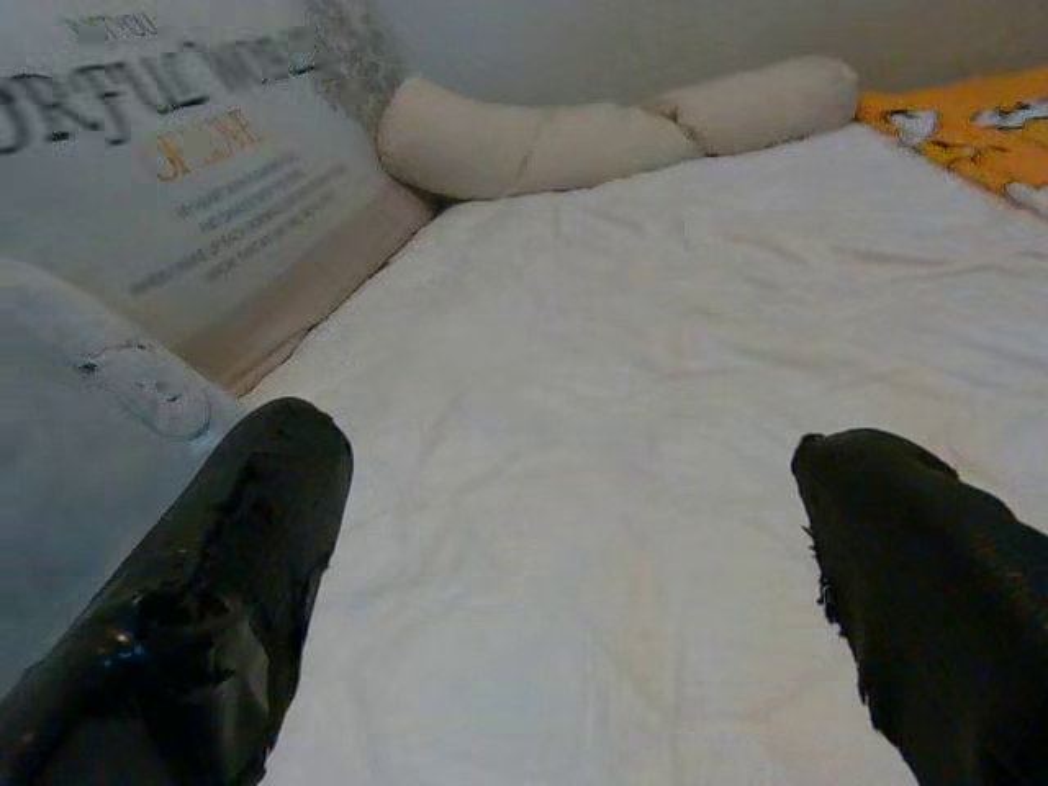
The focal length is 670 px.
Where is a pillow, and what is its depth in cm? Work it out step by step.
Pixel: (791, 99)
Opposite edges: (683, 127), (856, 84)
Size in the image = √((856 − 683)² + (127 − 84)²) = 178 px
Physical size ≈ 24.8 cm
Depth = focal length × physical size ÷ size in the image = 670 × 24.8 ÷ 178 = 93.3 cm
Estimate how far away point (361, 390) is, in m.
0.594
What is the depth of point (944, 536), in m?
0.070
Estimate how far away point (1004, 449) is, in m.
0.360
